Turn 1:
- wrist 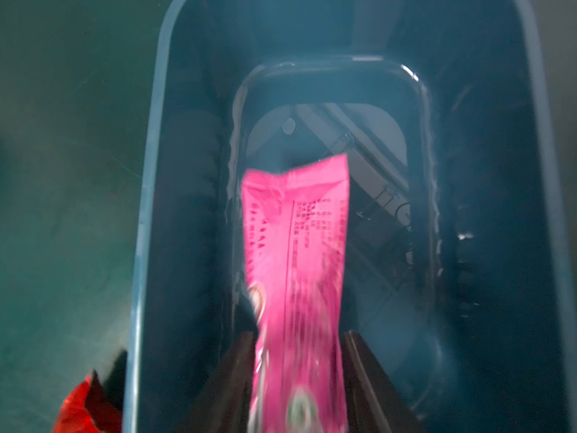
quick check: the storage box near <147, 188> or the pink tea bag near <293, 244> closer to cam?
storage box

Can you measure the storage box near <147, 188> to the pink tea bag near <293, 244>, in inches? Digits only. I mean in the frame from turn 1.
2.7

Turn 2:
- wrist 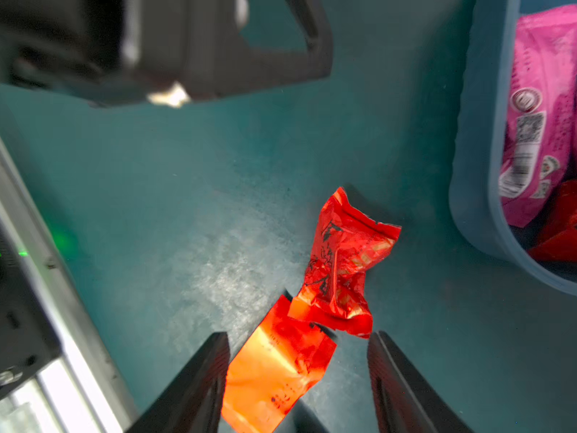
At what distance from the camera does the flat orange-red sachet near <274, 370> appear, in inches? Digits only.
6.9

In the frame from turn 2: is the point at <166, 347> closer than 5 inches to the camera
No.

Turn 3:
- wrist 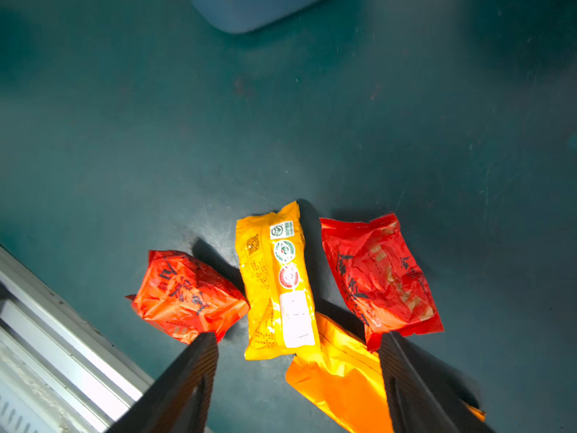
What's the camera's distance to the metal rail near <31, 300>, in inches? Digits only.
9.6

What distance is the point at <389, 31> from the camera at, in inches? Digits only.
7.7

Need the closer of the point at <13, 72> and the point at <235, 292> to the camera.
point at <235, 292>

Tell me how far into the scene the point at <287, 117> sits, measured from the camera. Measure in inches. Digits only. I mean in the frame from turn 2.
8.2

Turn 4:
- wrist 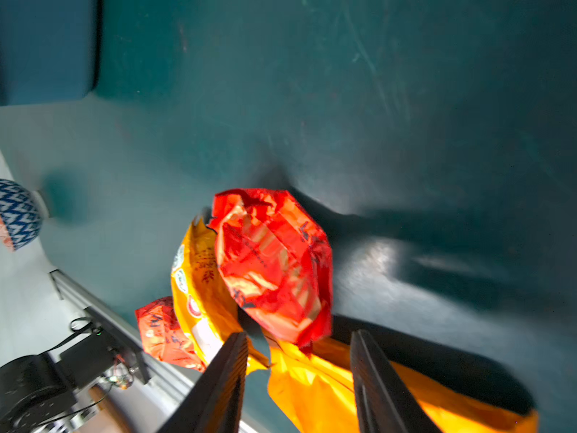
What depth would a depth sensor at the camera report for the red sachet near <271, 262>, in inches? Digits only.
4.1

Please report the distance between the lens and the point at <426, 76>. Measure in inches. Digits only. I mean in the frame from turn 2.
8.0

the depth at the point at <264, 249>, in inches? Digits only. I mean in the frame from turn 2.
8.0

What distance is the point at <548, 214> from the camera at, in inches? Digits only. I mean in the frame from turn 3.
6.9

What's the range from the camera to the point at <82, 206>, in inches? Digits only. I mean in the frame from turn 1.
7.1

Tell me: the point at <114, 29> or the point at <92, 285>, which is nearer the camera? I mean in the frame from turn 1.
point at <92, 285>

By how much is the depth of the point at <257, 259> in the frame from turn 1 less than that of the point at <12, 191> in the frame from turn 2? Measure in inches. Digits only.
3.6

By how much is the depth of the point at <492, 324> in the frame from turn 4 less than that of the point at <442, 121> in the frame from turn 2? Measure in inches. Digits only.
3.9

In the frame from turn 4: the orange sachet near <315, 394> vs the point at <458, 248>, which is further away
orange sachet near <315, 394>

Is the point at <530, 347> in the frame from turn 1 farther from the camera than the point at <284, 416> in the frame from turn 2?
No.

